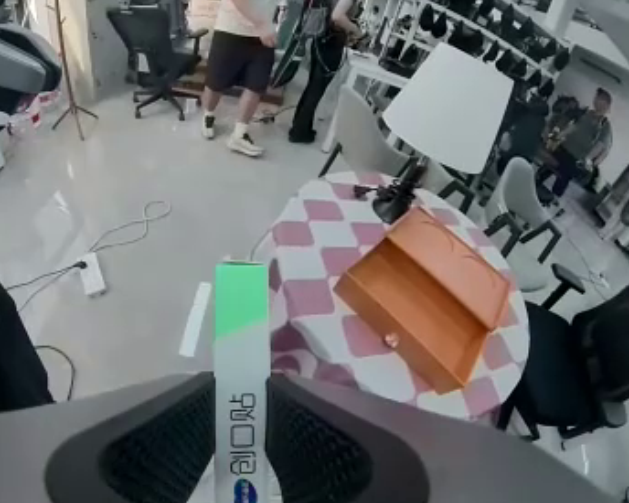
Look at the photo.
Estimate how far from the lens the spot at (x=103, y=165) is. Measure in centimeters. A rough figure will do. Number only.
145
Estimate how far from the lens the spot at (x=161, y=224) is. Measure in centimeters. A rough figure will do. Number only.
132
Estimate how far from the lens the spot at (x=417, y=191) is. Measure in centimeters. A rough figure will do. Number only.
77
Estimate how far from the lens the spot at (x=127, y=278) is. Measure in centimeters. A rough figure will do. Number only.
106
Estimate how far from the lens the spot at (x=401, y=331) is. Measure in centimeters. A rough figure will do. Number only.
40
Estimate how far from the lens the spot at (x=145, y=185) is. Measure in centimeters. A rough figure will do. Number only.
145
